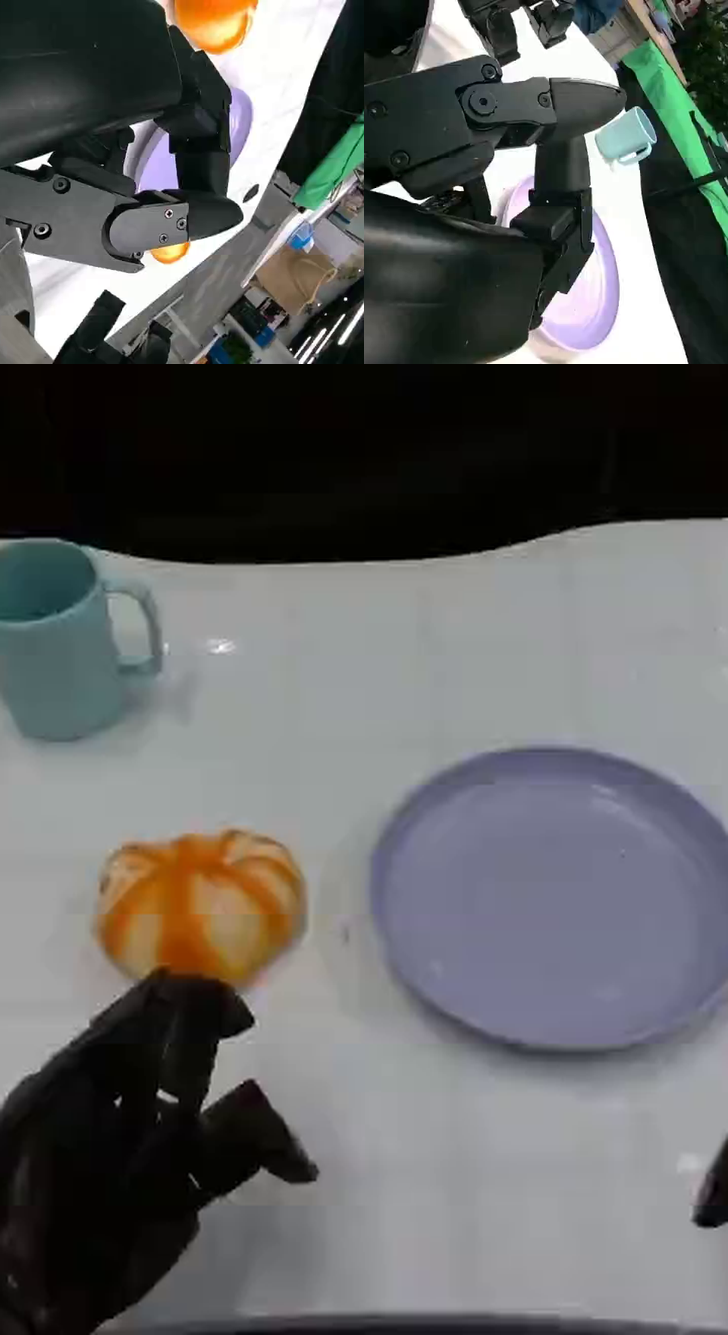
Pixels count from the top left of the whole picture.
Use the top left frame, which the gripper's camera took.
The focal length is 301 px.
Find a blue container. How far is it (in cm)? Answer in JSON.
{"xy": [300, 237], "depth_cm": 120.7}
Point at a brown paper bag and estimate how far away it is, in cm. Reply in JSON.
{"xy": [296, 277], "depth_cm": 121.4}
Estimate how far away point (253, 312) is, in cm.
497.9
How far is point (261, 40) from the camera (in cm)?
35.4
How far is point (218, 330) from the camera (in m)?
4.996
